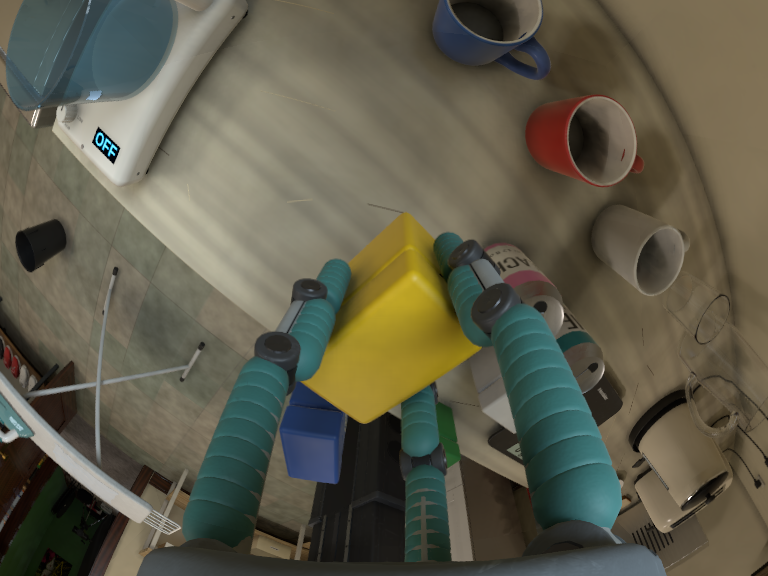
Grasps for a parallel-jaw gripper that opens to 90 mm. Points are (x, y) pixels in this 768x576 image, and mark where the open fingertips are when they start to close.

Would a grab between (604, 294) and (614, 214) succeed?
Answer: No

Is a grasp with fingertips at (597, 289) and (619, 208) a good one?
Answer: No

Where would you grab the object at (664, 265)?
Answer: [[626, 286], [660, 215]]

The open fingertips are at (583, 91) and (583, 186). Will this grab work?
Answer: Yes

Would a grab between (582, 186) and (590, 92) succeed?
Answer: Yes

